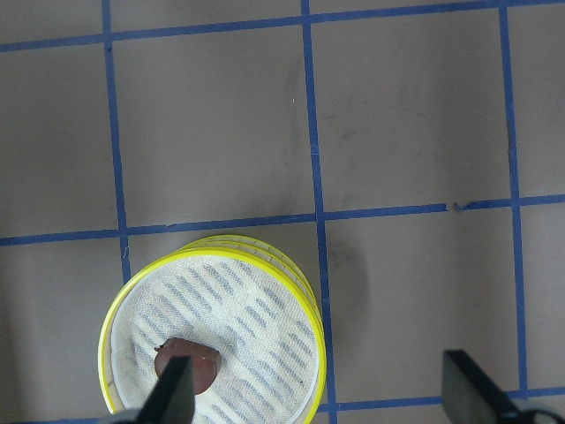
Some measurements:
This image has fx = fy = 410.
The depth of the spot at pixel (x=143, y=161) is 50.5cm.
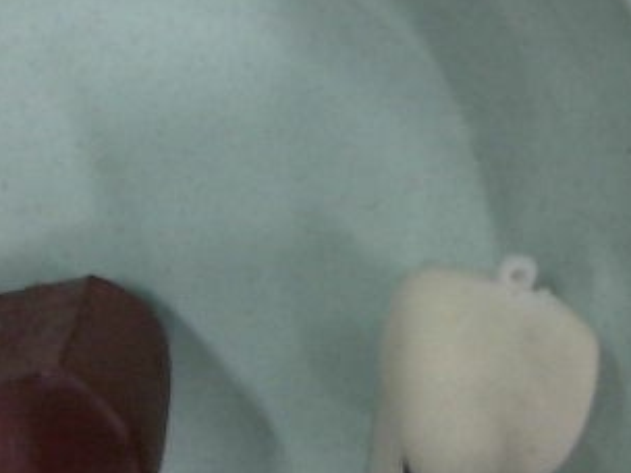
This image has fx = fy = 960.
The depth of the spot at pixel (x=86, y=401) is 13.7cm.
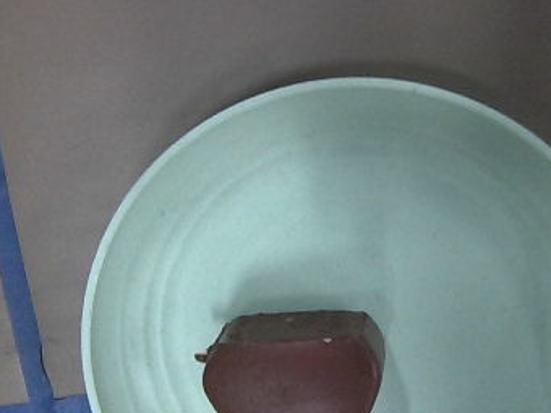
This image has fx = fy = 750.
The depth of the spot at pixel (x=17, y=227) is 30.0cm.
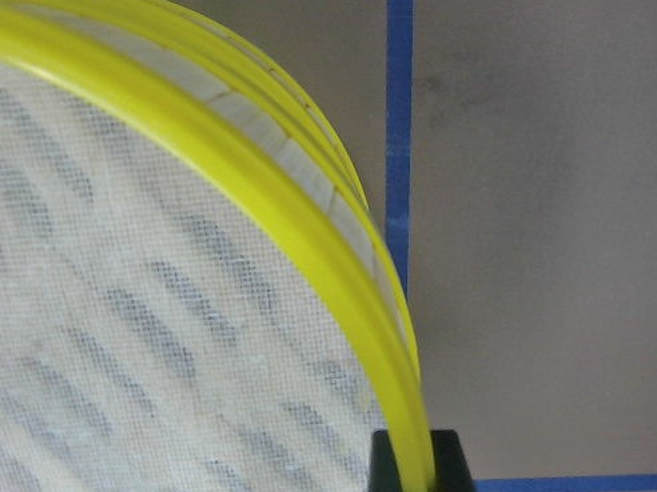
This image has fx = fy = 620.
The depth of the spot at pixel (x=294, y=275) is 15.7cm.
